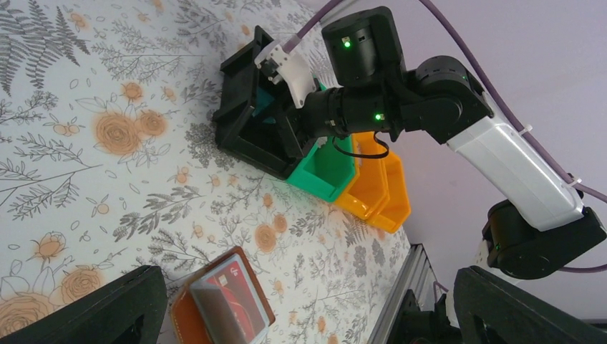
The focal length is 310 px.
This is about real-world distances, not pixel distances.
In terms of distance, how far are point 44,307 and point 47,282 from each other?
0.017 metres

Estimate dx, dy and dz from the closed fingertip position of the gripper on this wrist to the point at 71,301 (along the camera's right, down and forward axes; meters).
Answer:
(-0.183, 0.067, 0.143)

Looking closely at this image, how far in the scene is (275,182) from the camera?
0.479 meters

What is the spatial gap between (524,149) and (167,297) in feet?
1.292

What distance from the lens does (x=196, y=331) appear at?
10.99 inches

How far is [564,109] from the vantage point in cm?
68.6

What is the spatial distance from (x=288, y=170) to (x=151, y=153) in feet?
0.611

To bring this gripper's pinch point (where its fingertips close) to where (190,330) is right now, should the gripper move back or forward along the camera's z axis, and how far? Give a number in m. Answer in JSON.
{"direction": "forward", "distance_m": 0.179}

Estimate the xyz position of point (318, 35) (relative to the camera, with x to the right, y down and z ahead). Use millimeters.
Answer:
(34, -347, 791)

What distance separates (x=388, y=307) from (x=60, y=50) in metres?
0.674

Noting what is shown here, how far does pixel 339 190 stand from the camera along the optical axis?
0.538 meters

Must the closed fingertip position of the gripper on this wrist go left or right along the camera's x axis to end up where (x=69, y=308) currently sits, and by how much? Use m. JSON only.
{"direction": "left", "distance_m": 0.052}

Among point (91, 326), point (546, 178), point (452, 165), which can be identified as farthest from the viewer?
point (452, 165)

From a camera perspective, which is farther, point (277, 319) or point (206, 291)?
point (277, 319)

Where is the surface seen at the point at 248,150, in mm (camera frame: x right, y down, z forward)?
(-73, -26, 398)

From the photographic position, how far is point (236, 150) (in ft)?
1.282

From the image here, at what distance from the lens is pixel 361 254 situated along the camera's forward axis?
624mm

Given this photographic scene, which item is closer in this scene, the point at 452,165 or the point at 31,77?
the point at 31,77

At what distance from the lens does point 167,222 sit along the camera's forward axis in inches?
12.62

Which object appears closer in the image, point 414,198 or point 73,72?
point 73,72

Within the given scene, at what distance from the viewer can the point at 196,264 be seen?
33.2 cm

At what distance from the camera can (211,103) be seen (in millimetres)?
421

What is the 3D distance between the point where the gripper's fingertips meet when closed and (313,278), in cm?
41.0

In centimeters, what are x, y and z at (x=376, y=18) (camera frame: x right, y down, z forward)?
(6.6, -14.1, 28.6)

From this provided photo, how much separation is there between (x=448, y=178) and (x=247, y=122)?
64.4 centimetres

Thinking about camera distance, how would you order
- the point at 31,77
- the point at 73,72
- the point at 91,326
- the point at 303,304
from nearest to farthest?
the point at 91,326 < the point at 31,77 < the point at 73,72 < the point at 303,304

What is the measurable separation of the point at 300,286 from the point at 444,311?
341mm
